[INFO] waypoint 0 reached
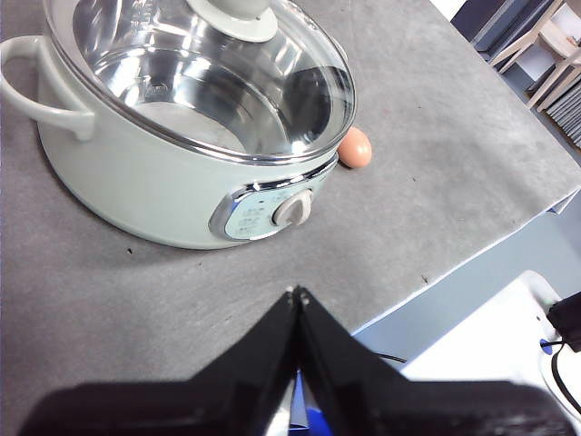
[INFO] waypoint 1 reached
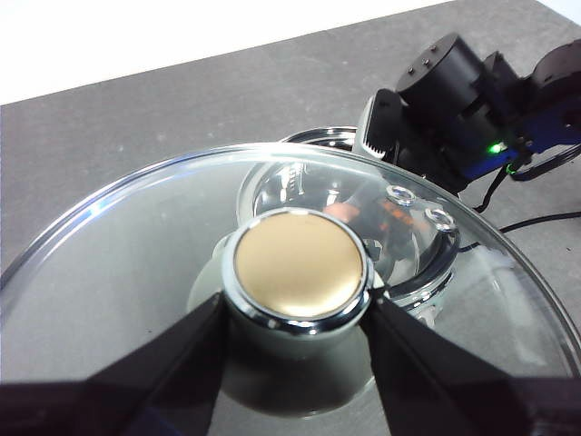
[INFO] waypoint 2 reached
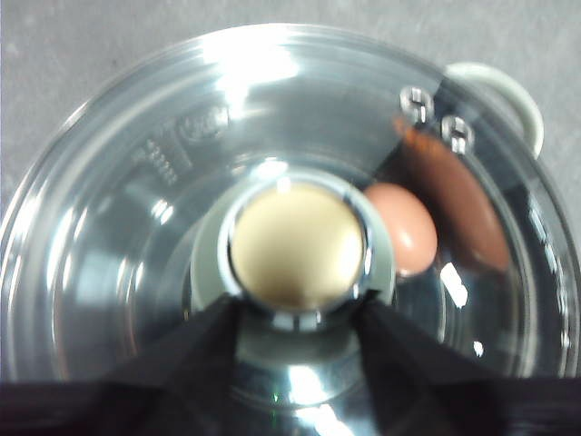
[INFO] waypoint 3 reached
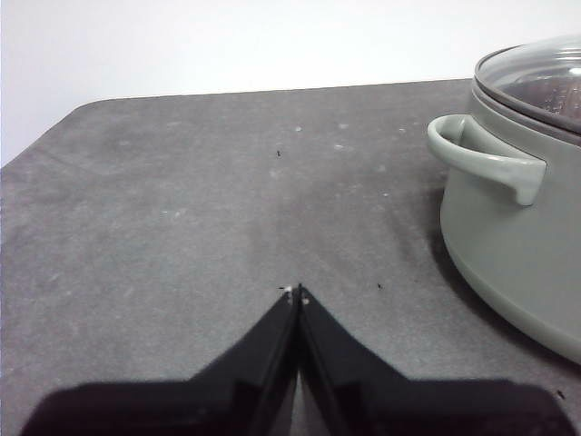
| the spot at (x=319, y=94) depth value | 28.3 in |
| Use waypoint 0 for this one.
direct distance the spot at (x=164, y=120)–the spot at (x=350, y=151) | 9.0 in |
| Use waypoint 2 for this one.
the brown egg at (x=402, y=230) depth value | 8.8 in |
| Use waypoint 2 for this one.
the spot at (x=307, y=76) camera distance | 8.5 in |
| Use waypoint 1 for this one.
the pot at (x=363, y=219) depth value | 8.5 in |
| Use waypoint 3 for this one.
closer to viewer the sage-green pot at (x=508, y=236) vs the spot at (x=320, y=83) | the sage-green pot at (x=508, y=236) |
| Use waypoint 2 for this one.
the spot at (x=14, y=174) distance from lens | 12.9 in |
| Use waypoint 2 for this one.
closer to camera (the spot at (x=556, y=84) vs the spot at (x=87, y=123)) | the spot at (x=87, y=123) |
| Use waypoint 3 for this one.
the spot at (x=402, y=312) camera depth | 11.2 in |
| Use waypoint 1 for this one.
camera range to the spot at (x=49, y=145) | 27.0 in |
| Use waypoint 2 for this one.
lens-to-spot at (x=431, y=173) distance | 8.6 in |
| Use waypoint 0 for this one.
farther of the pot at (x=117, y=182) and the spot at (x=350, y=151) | the spot at (x=350, y=151) |
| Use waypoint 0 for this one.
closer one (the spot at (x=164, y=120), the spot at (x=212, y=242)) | the spot at (x=212, y=242) |
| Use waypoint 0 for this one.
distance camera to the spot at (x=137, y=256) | 13.6 in |
